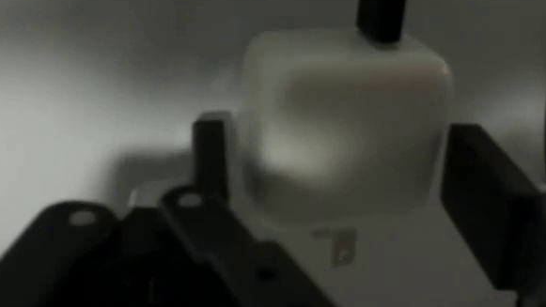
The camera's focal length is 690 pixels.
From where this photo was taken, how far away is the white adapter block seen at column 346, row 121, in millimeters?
About 155 mm from the camera.
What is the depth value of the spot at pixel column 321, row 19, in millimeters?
I'd say 181 mm.
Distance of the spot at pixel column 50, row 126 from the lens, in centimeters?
Somewhere near 16.3 cm.
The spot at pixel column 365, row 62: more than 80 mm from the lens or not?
Yes.
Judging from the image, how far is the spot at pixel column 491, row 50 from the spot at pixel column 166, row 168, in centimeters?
About 10.4 cm, straight-line.
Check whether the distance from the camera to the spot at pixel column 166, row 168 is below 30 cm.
Yes.
